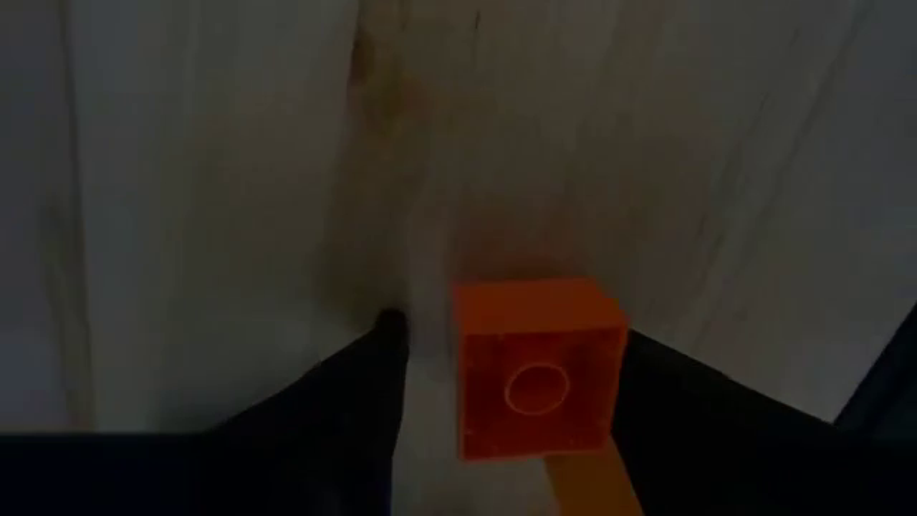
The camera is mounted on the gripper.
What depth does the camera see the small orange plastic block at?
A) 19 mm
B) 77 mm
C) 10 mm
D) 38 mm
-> B
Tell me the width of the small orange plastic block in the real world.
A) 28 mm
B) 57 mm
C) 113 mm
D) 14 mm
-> A
